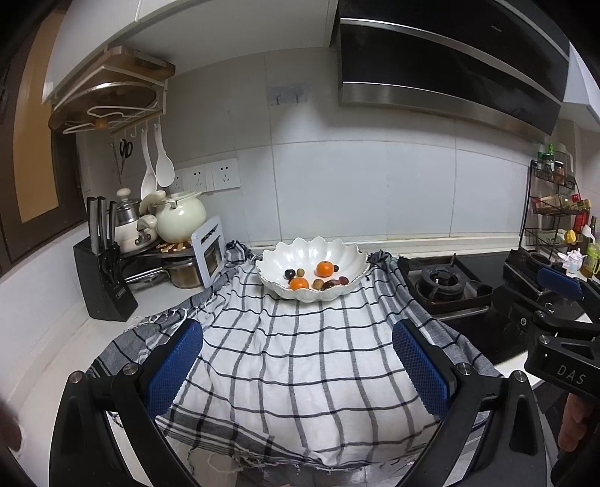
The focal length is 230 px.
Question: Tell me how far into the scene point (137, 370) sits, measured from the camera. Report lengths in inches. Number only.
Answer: 2.6

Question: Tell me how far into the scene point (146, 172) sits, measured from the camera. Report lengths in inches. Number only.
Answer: 21.4

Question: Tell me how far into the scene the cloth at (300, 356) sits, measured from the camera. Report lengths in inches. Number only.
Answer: 15.0

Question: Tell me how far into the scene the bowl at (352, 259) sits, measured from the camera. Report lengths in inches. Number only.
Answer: 24.7

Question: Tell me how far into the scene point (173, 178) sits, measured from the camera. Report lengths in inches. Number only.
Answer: 21.7

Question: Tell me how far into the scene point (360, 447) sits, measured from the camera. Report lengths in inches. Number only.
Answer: 8.4

